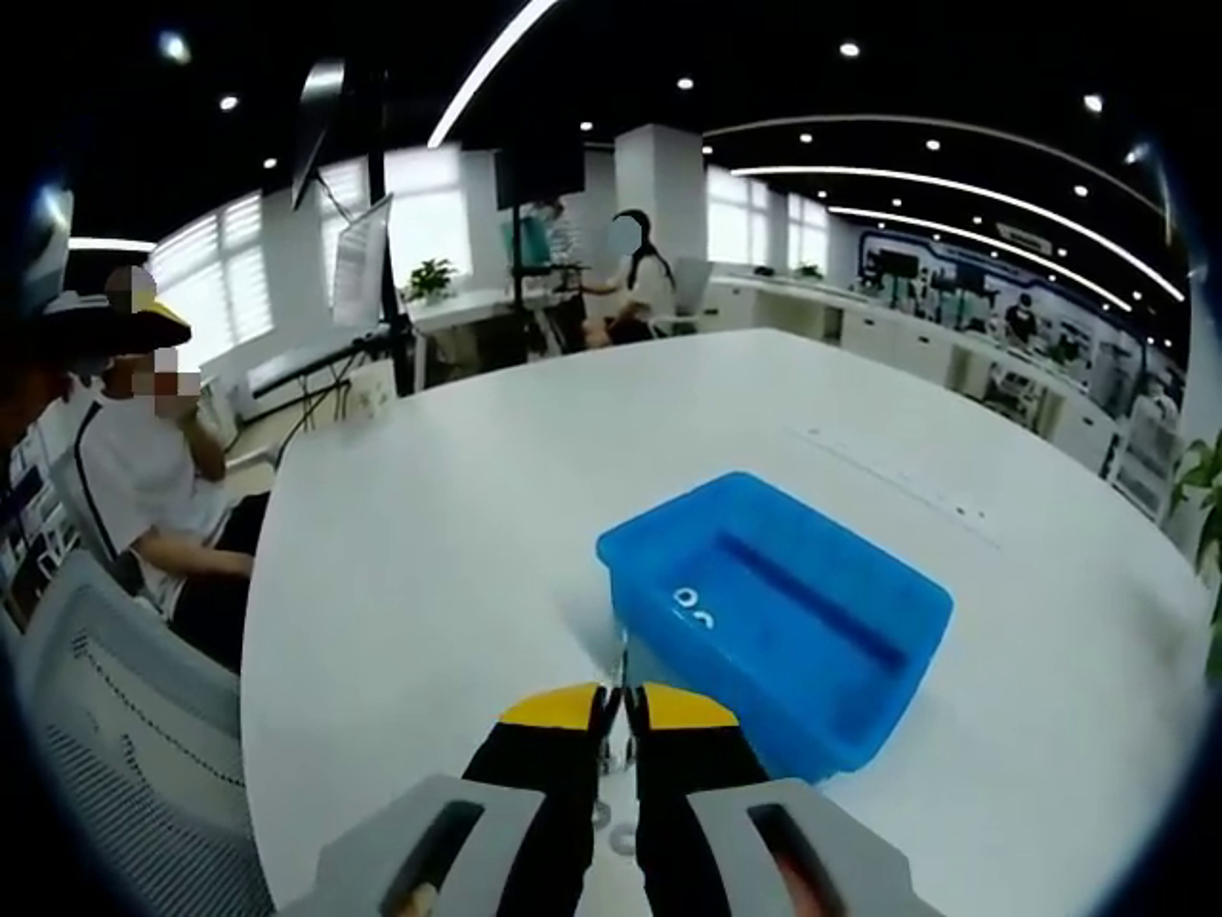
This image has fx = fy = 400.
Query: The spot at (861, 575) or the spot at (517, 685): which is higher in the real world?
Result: The spot at (861, 575).
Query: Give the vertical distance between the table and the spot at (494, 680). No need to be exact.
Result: Roughly 0 inches.
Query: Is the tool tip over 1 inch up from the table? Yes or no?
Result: Yes.
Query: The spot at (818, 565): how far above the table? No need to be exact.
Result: Roughly 1 inch.
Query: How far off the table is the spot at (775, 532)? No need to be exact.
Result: Roughly 1 inch.
